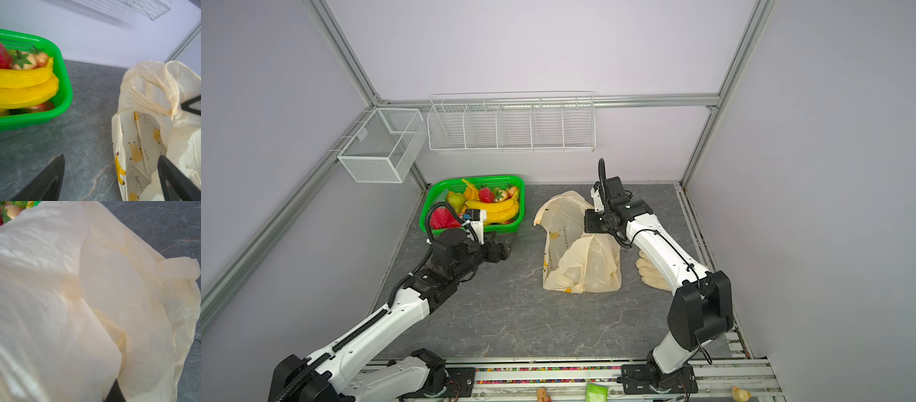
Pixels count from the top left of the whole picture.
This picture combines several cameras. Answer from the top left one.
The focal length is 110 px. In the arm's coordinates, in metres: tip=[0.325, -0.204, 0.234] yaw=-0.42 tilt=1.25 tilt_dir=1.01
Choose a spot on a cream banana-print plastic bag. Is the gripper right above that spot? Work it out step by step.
Cream banana-print plastic bag: at (140, 139)
Where the gripper would land: (66, 193)
Error right in the image ≈ 0.207 m
Error up in the image ≈ 0.140 m
Image right, in the arm's axes = (cos(yaw), sin(yaw)) = (cos(-0.42), sin(-0.42)) = (0.913, -0.408)
Image up, in the arm's axes = (-sin(yaw), cos(yaw)) = (0.408, 0.913)
Move = error right * image right + error up * image up = 0.207 * (0.913, -0.408) + 0.140 * (0.408, 0.913) = (0.246, 0.043) m
New position = tip + move = (0.325, -0.204) + (0.246, 0.043) = (0.571, -0.161) m
Distance to move = sqrt(0.246^2 + 0.043^2) = 0.250 m
Lined up (within 0.02 m)? 0.250 >= 0.02, so no
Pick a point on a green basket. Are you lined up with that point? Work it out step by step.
Green basket: at (15, 122)
Where the gripper would land: (66, 193)
Error right in the image ≈ -0.119 m
Error up in the image ≈ 0.080 m
Image right, in the arm's axes = (cos(yaw), sin(yaw)) = (cos(-0.42), sin(-0.42)) = (0.913, -0.408)
Image up, in the arm's axes = (-sin(yaw), cos(yaw)) = (0.408, 0.913)
Move = error right * image right + error up * image up = -0.119 * (0.913, -0.408) + 0.080 * (0.408, 0.913) = (-0.076, 0.122) m
New position = tip + move = (0.325, -0.204) + (-0.076, 0.122) = (0.249, -0.082) m
Distance to move = sqrt((-0.076)^2 + 0.122^2) = 0.144 m
Lined up (within 0.02 m)? 0.144 >= 0.02, so no
